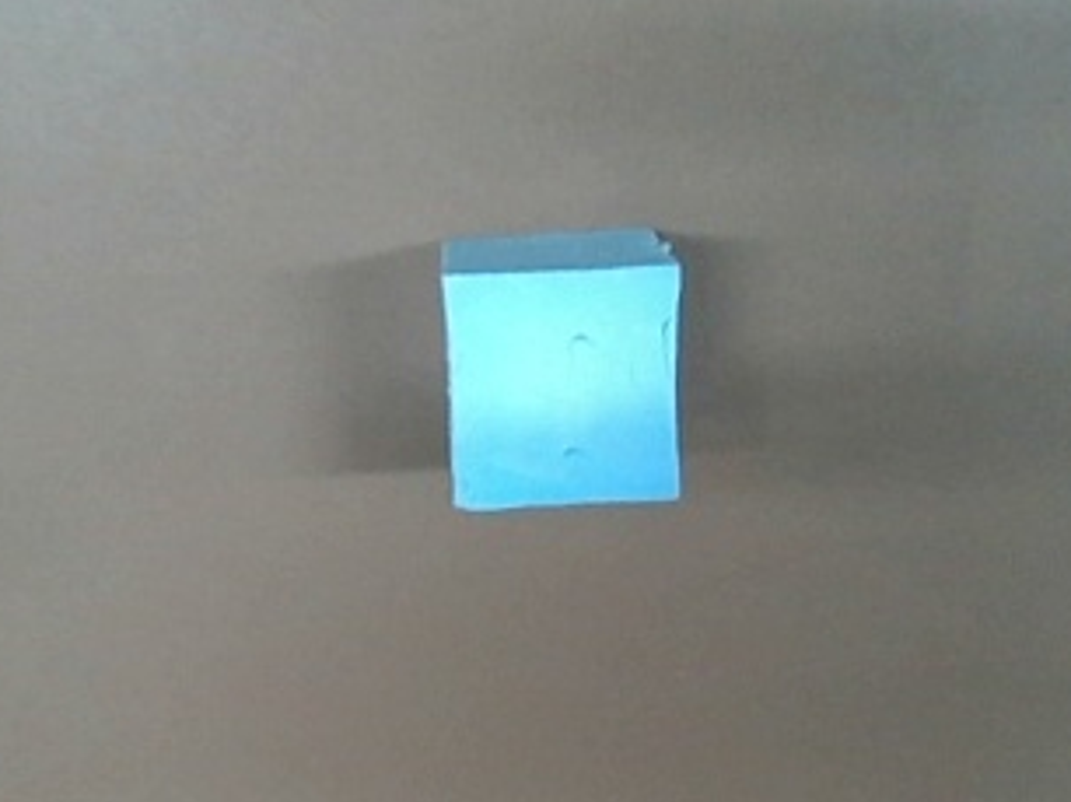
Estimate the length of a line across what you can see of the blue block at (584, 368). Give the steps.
Actual size ~ 5.7 cm
Opposite edges: (449, 375), (679, 364)
Size in pixels = sqrt((679 - 449)**2 + (375 - 364)**2) = 230 px
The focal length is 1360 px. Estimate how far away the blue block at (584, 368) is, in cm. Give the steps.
Depth = focal length * actual size / size in pixels = 1360 * 5.7 / 230 = 33.7 cm
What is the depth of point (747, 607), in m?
0.426
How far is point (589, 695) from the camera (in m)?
0.437
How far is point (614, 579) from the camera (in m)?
0.424
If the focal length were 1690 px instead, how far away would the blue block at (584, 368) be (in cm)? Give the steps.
Depth = focal length * actual size / size in pixels = 1690 * 5.7 / 230 = 41.9 cm
